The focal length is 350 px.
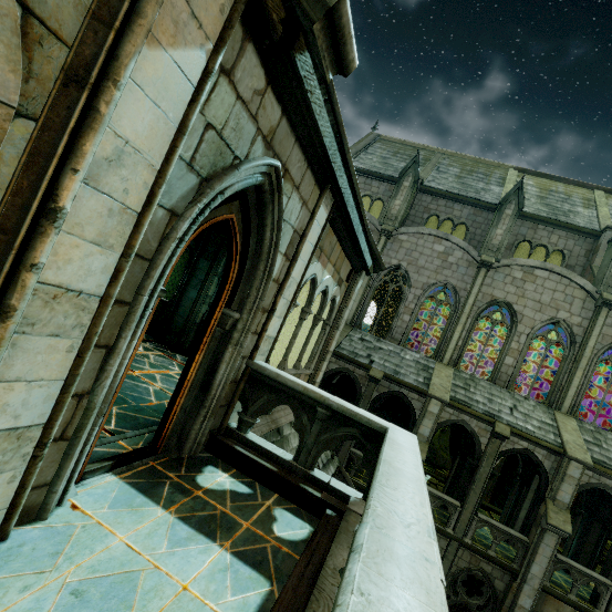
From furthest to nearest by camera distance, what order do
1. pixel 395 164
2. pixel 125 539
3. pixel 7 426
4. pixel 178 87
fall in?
pixel 395 164
pixel 125 539
pixel 178 87
pixel 7 426

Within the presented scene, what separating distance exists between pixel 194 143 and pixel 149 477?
3092 millimetres

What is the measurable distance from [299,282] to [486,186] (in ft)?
85.2

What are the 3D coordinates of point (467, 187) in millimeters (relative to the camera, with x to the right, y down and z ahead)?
(11624, -8459, 25647)

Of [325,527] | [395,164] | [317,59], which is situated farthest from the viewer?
[395,164]

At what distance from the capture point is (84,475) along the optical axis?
9.97 ft

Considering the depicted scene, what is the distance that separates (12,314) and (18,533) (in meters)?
1.59

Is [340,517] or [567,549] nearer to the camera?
[340,517]

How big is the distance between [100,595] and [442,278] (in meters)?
20.9

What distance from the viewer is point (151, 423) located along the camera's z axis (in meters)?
4.96

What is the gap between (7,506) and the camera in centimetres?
217

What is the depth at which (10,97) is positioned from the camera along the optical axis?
1.62 m

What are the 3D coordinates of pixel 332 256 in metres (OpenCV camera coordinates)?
(0.52, -0.95, 6.85)

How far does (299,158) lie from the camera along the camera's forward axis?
4013 millimetres

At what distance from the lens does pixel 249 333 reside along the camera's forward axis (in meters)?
4.38

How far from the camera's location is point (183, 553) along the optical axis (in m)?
2.68

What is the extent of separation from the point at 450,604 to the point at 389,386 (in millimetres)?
9799

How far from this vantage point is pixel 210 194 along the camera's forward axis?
2.81 meters

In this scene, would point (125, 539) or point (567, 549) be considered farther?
point (567, 549)

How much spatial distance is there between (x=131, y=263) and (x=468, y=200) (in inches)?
1012

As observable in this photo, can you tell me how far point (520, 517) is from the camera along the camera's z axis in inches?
674

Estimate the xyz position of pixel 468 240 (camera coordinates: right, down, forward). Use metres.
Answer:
(10.93, -4.34, 23.82)

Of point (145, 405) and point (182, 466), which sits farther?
point (145, 405)
